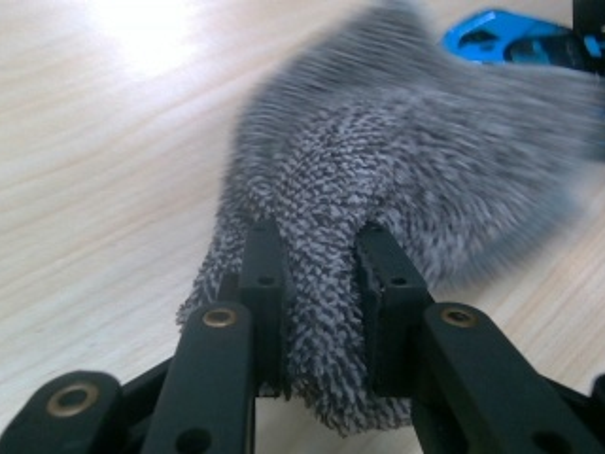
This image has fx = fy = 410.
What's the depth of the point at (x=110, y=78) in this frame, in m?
0.18 metres.
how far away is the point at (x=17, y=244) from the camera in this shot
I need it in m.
0.13 metres.
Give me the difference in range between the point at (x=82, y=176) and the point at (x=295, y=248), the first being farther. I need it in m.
0.06 metres.
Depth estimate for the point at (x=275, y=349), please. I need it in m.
0.08 metres.
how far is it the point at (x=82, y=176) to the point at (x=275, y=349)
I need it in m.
0.12 metres.
